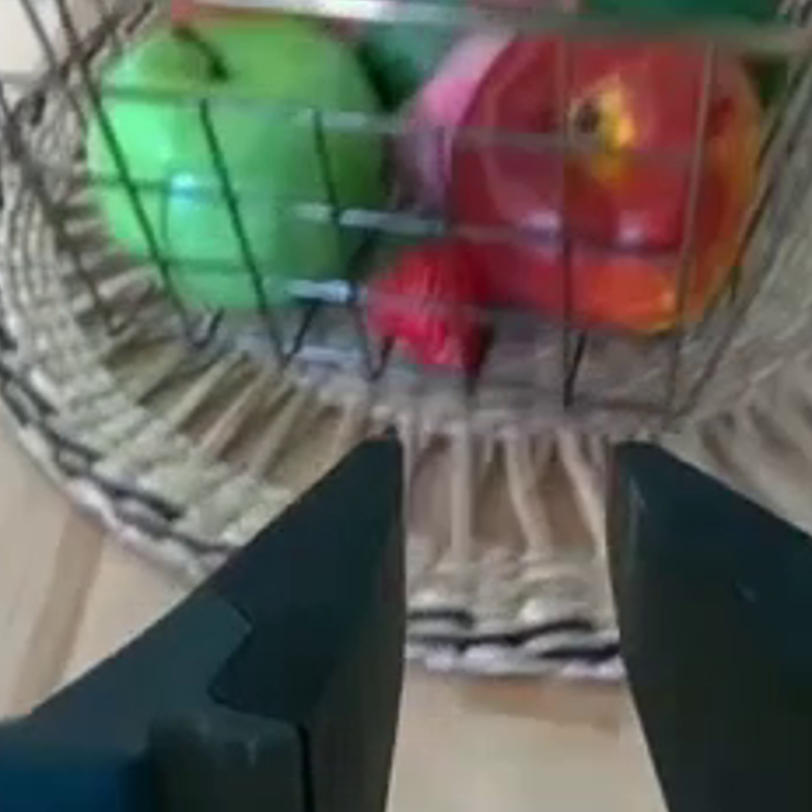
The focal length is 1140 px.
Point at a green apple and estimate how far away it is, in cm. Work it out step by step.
Pixel: (239, 176)
Edges: (89, 162), (383, 162)
Apparent span = 383 − 89 = 294 px
Actual span ≈ 7.4 cm
Depth = focal length × actual span ÷ apparent span = 1140 × 7.4 ÷ 294 = 28.7 cm
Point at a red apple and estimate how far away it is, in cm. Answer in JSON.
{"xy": [624, 176], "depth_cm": 24.5}
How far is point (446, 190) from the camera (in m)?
0.260
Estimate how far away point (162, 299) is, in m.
0.333
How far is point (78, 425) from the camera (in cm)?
30.2
